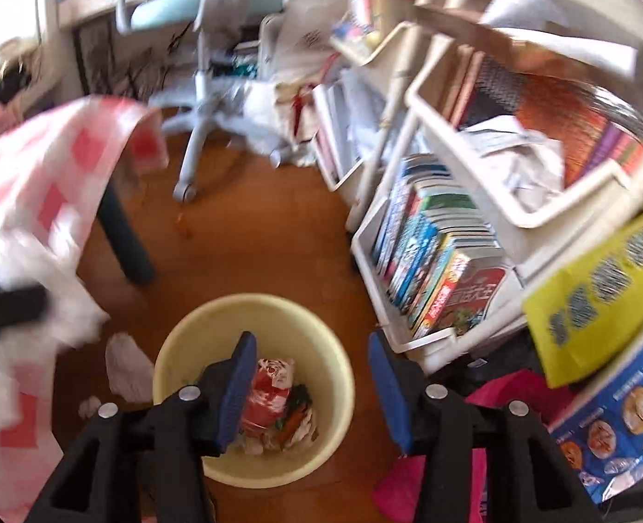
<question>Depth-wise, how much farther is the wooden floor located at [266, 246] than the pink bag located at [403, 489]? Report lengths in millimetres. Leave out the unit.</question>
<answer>373</answer>
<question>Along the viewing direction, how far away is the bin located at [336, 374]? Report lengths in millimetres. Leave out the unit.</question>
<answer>296</answer>
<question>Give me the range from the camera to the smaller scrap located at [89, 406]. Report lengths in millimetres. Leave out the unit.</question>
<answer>373</answer>
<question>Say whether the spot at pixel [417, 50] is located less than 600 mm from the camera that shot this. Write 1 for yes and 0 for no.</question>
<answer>1</answer>
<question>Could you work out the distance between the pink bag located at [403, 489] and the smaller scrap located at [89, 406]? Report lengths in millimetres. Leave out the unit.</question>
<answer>593</answer>
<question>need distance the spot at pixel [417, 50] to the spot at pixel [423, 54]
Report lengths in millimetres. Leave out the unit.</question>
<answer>16</answer>
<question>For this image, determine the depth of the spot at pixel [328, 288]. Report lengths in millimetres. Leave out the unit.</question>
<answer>636</answer>
